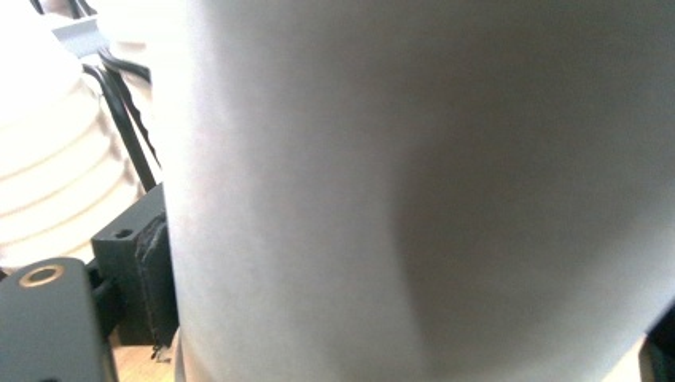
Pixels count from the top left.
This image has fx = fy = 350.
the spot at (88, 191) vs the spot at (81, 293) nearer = The spot at (81, 293).
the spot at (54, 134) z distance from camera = 5.5 inches.
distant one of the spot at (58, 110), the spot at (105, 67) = The spot at (105, 67).
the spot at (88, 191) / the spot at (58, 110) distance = 1.5 inches.
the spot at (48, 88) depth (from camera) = 5.4 inches.
